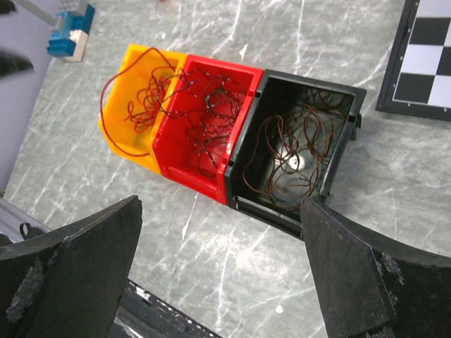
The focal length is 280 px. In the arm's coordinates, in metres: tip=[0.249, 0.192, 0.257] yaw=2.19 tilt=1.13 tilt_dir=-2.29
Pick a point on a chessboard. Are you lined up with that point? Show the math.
Chessboard: at (416, 89)
Spot straight below the gripper: (307, 214)
Gap right in the picture ≈ 0.135 m
Gap up in the picture ≈ 0.142 m
Picture right, in the arm's axes = (cos(yaw), sin(yaw)) = (cos(2.19), sin(2.19)) = (-0.580, 0.814)
Picture up, in the arm's axes = (-sin(yaw), cos(yaw)) = (-0.814, -0.580)
Move = gap right * picture right + gap up * picture up = 0.135 * (-0.580, 0.814) + 0.142 * (-0.814, -0.580) = (-0.194, 0.028) m
New position = tip + move = (0.249, 0.192) + (-0.194, 0.028) = (0.055, 0.220) m
Distance to move = sqrt((-0.194)^2 + 0.028^2) = 0.196 m
Lined up (within 0.02 m)? 0.196 >= 0.02, so no
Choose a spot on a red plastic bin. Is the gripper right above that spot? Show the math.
Red plastic bin: at (201, 172)
Spot straight below the gripper: (307, 214)
Gap right in the picture ≈ -0.157 m
Gap up in the picture ≈ 0.067 m
Picture right, in the arm's axes = (cos(yaw), sin(yaw)) = (cos(2.19), sin(2.19)) = (-0.580, 0.814)
Picture up, in the arm's axes = (-sin(yaw), cos(yaw)) = (-0.814, -0.580)
Move = gap right * picture right + gap up * picture up = -0.157 * (-0.580, 0.814) + 0.067 * (-0.814, -0.580) = (0.037, -0.167) m
New position = tip + move = (0.249, 0.192) + (0.037, -0.167) = (0.286, 0.025) m
Distance to move = sqrt(0.037^2 + (-0.167)^2) = 0.171 m
Lined up (within 0.02 m)? 0.171 >= 0.02, so no
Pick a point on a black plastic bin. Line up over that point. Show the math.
Black plastic bin: at (282, 91)
Spot straight below the gripper: (307, 214)
Gap right in the picture ≈ -0.013 m
Gap up in the picture ≈ 0.156 m
Picture right, in the arm's axes = (cos(yaw), sin(yaw)) = (cos(2.19), sin(2.19)) = (-0.580, 0.814)
Picture up, in the arm's axes = (-sin(yaw), cos(yaw)) = (-0.814, -0.580)
Move = gap right * picture right + gap up * picture up = -0.013 * (-0.580, 0.814) + 0.156 * (-0.814, -0.580) = (-0.119, -0.101) m
New position = tip + move = (0.249, 0.192) + (-0.119, -0.101) = (0.130, 0.091) m
Distance to move = sqrt((-0.119)^2 + (-0.101)^2) = 0.156 m
Lined up before moving (within 0.02 m)? 0.156 >= 0.02, so no
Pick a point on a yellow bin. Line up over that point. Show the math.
Yellow bin: at (134, 80)
Spot straight below the gripper: (307, 214)
Gap right in the picture ≈ -0.255 m
Gap up in the picture ≈ 0.217 m
Picture right, in the arm's axes = (cos(yaw), sin(yaw)) = (cos(2.19), sin(2.19)) = (-0.580, 0.814)
Picture up, in the arm's axes = (-sin(yaw), cos(yaw)) = (-0.814, -0.580)
Move = gap right * picture right + gap up * picture up = -0.255 * (-0.580, 0.814) + 0.217 * (-0.814, -0.580) = (-0.029, -0.333) m
New position = tip + move = (0.249, 0.192) + (-0.029, -0.333) = (0.220, -0.141) m
Distance to move = sqrt((-0.029)^2 + (-0.333)^2) = 0.334 m
Lined up before moving (within 0.02 m)? 0.334 >= 0.02, so no
